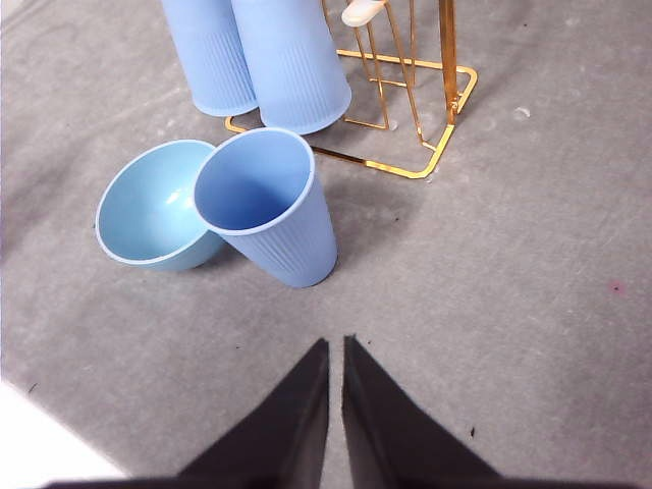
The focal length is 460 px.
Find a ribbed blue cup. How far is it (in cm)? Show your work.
Pixel: (259, 194)
Opposite edges: (242, 134), (280, 280)
Span in the image = √((280 - 242)² + (280 - 134)²) = 151 px
Real span ≈ 10.7 cm
Depth = focal length × real span / span in the image = 460 × 10.7 / 151 = 32.6 cm
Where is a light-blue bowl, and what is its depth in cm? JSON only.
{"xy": [150, 226], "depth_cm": 40.9}
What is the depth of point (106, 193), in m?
0.388
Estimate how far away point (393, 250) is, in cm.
35.6
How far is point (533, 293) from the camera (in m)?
0.312
